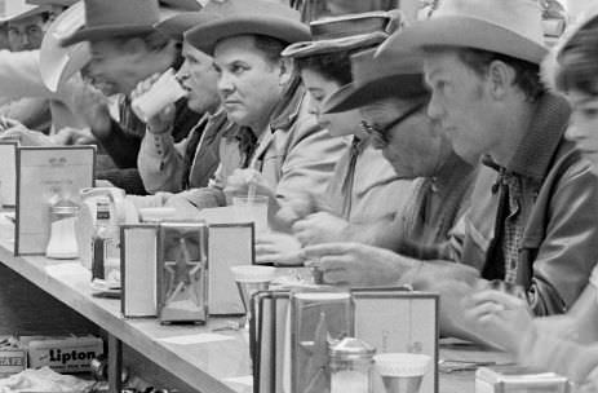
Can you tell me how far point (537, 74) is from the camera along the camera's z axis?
5.88m

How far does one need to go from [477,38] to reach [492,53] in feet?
0.21

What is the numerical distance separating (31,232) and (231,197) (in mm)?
511

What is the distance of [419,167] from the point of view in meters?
6.60

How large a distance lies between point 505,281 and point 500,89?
0.37 metres

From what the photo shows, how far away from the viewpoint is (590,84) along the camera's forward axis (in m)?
4.83

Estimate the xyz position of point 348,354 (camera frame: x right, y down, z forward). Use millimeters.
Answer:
(71, 228, 4357)

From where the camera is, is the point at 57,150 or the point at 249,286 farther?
the point at 57,150

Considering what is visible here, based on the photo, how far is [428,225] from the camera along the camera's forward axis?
6.64 m

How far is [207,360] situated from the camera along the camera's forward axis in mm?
5290

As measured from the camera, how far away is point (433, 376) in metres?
4.59

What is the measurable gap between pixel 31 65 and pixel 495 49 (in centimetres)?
575

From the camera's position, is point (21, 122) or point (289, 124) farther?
point (21, 122)

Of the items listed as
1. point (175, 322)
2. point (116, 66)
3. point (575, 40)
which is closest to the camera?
point (575, 40)

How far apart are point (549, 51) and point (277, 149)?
2.70m

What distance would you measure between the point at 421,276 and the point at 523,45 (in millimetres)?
545

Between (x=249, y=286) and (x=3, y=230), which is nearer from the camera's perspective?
(x=249, y=286)

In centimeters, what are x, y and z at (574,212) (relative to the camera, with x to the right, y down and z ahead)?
(50, 3, 548)

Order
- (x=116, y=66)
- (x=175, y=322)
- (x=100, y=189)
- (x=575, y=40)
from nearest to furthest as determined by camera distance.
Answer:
(x=575, y=40) → (x=175, y=322) → (x=100, y=189) → (x=116, y=66)

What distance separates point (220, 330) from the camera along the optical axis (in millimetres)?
5786

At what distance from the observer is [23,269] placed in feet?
24.0

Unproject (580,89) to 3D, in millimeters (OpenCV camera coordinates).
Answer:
(453, -171, 4853)

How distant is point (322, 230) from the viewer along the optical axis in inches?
264
